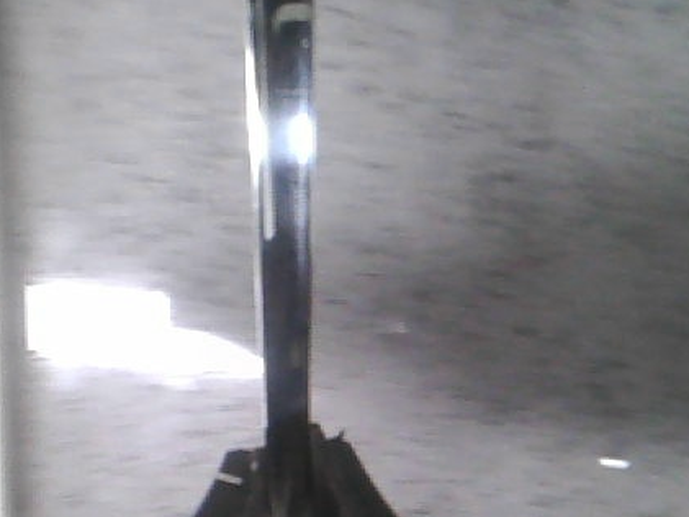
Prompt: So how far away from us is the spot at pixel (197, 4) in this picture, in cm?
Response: Approx. 18.1 centimeters.

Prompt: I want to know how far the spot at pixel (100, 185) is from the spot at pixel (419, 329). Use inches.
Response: Approx. 3.2 inches.

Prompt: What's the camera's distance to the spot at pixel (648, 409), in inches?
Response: Approx. 7.6 inches.

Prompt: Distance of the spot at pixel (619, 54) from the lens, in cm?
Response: Approx. 18.2 centimeters.

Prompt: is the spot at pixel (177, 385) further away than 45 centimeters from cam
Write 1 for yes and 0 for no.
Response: 0

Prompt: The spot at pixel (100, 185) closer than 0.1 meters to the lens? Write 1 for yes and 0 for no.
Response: 0

